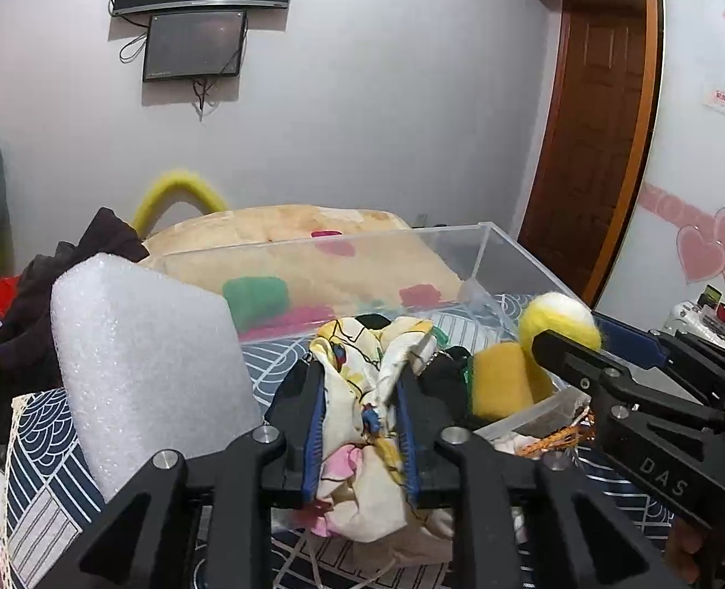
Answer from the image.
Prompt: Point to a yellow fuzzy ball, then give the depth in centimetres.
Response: [554, 317], 14.9 cm

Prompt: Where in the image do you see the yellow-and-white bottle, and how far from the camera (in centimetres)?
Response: yellow-and-white bottle not visible

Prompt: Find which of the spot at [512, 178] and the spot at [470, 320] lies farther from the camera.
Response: spot at [512, 178]

